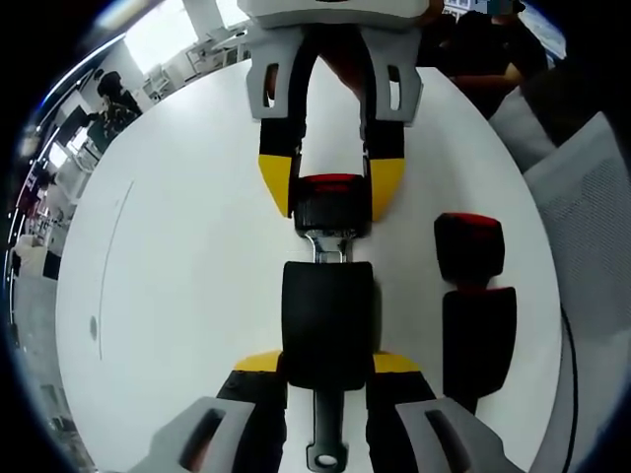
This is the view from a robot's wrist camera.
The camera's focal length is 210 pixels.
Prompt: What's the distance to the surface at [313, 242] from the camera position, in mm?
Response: Roughly 144 millimeters.

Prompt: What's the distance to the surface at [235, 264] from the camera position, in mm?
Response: Roughly 157 millimeters.

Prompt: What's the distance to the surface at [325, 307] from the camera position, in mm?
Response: Roughly 105 millimeters.

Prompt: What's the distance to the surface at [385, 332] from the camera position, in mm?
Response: Roughly 129 millimeters.

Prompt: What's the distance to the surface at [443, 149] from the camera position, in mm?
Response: Roughly 175 millimeters.

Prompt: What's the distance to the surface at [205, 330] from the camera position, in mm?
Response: Roughly 141 millimeters.

